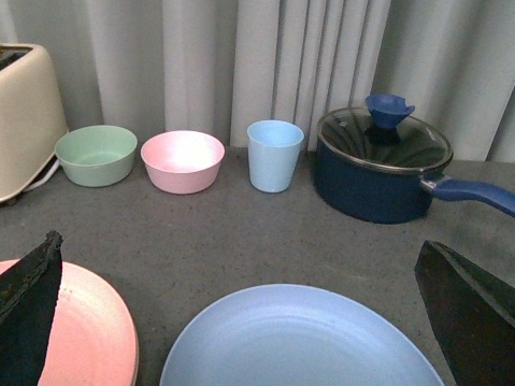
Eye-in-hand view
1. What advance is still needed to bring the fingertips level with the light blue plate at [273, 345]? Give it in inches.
6.8 in
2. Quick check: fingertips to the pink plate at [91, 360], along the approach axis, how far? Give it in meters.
0.154 m
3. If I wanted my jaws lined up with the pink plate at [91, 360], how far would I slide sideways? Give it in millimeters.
103 mm left
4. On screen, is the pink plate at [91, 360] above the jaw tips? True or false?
false
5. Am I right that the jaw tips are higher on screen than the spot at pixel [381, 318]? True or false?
true
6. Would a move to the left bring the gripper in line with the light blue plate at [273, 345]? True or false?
false
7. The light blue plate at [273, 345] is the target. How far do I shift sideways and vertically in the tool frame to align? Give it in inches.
2.2 in right; 10.7 in down
